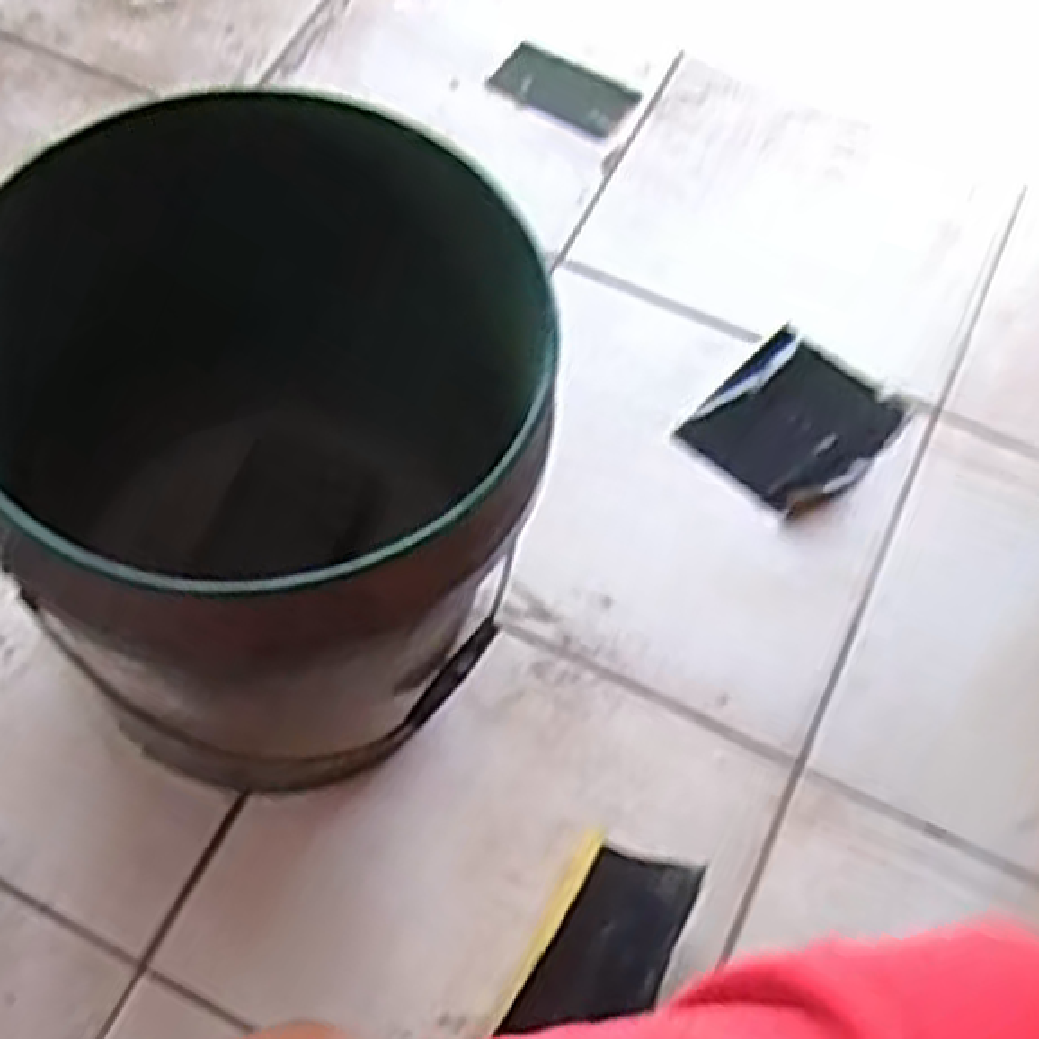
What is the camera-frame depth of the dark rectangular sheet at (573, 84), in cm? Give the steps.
Edge pixels: (501, 62), (625, 118)
True size across the view ≈ 11.6 cm
Size in the image = √((625 - 501)² + (118 - 62)²) = 136 px
Focal length ≈ 1360 px
Distance from the camera = focal length · true size / size in the image = 1360 · 11.6 / 136 = 116.0 cm
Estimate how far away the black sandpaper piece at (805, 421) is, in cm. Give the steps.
Edge pixels: (727, 377), (863, 476)
True size across the view ≈ 12.1 cm
Size in the image = √((863 - 727)² + (476 - 377)²) = 168 px
Distance from the camera = focal length · true size / size in the image = 1360 · 12.1 / 168 = 98.0 cm
